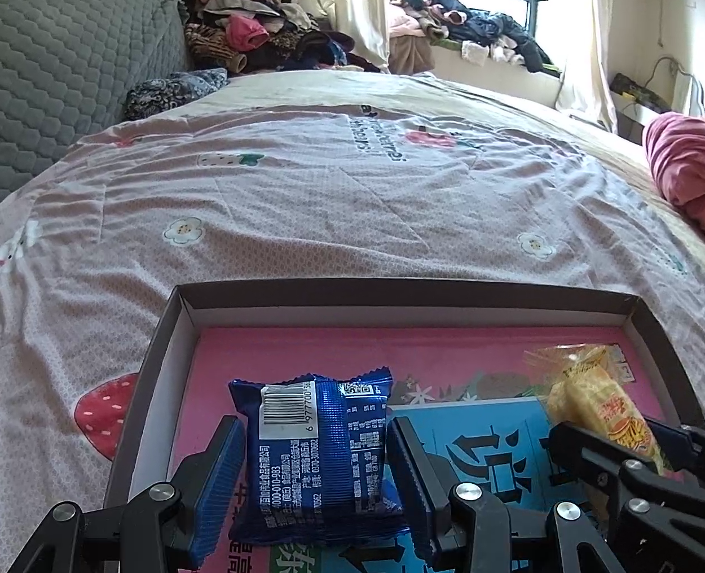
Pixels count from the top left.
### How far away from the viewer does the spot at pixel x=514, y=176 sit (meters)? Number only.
0.360

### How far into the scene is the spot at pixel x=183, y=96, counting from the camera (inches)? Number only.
29.7

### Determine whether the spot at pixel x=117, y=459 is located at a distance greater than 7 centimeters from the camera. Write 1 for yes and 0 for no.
1

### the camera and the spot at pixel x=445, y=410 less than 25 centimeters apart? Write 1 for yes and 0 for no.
1

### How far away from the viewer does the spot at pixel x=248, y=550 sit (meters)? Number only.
0.101

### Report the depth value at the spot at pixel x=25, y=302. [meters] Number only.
0.183

